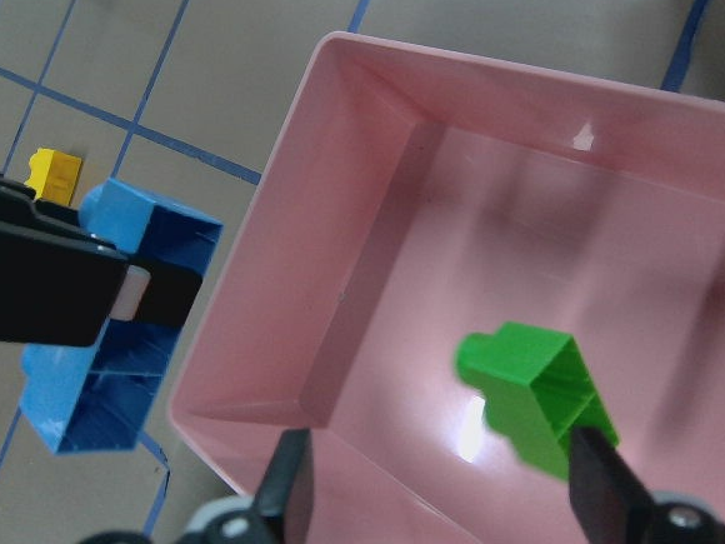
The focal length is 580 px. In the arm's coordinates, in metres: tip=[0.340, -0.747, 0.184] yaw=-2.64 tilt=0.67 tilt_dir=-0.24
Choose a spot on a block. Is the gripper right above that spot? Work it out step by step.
Block: pixel (528, 369)
Going straight down, the gripper lands at: (536, 446)
Offset right in the picture ≈ 0.005 m
Offset up in the picture ≈ 0.027 m
Picture right, in the arm's axes = (cos(yaw), sin(yaw)) = (cos(-2.64), sin(-2.64)) = (-0.877, -0.481)
Picture up, in the arm's axes = (-sin(yaw), cos(yaw)) = (0.481, -0.877)
Move = offset right · picture right + offset up · picture up = 0.005 · (-0.877, -0.481) + 0.027 · (0.481, -0.877) = (0.009, -0.026) m
Goal = tip + move = (0.340, -0.747) + (0.009, -0.026) = (0.349, -0.773) m
Length of the move = √(0.009² + (-0.026)²) = 0.028 m
Lined up (within 0.02 m)? 0.028 ≥ 0.02, so no
